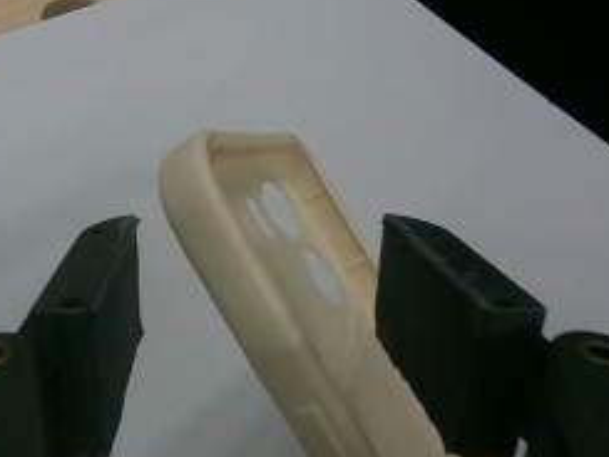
Comparing how far the surface at [413, 60] and the surface at [510, 309] are from the camera, the nearer is the surface at [510, 309].
The surface at [98, 63] lies at roughly 31.7 centimeters from the camera.
The range offset of the surface at [386, 73] beyond the surface at [518, 259] is 5.5 centimeters.
